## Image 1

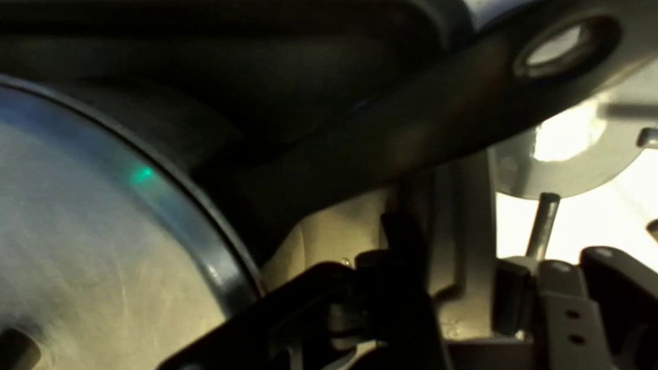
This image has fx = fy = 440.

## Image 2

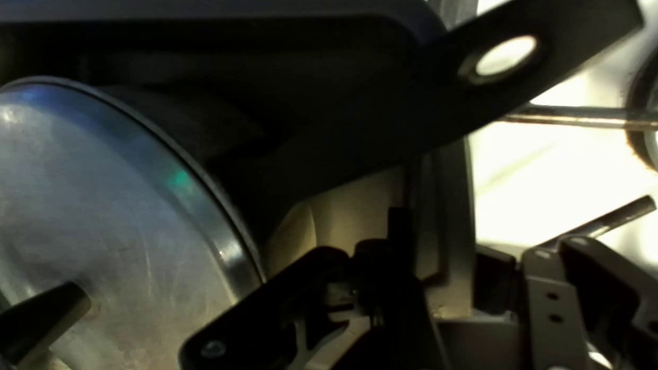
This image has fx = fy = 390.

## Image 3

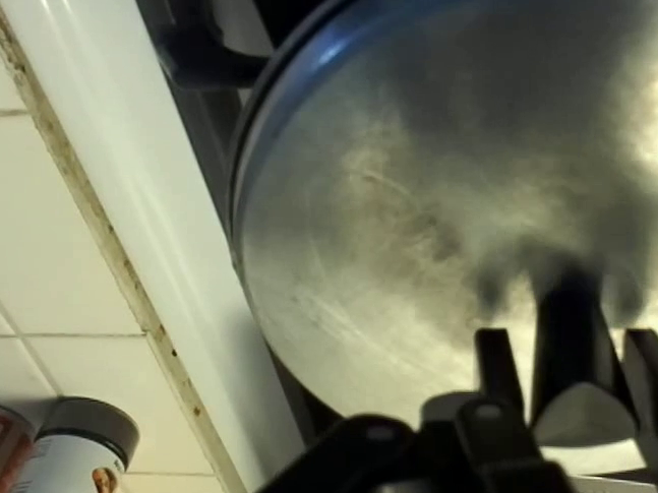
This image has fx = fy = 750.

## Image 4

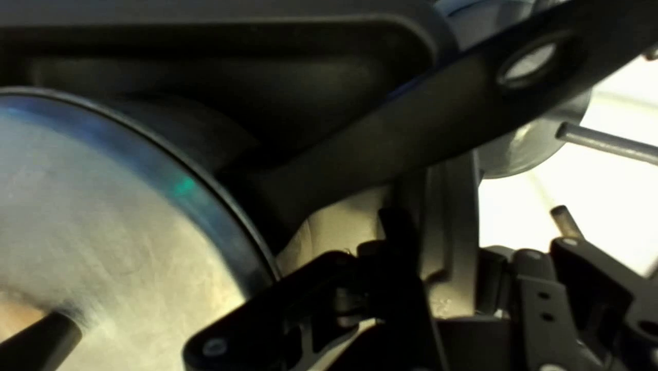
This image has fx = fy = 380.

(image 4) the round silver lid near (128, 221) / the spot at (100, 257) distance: 19 mm
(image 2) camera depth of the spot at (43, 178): 120 mm
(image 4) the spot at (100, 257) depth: 119 mm
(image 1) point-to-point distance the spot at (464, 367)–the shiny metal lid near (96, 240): 92 mm
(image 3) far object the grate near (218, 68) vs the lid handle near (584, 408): the grate
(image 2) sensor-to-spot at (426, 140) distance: 91 mm
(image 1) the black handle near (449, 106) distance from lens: 86 mm
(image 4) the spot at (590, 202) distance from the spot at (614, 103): 52 mm
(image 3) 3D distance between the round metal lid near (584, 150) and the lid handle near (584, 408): 50 mm
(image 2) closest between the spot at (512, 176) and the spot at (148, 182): the spot at (148, 182)
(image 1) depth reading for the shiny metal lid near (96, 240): 111 mm
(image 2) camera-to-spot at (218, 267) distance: 113 mm
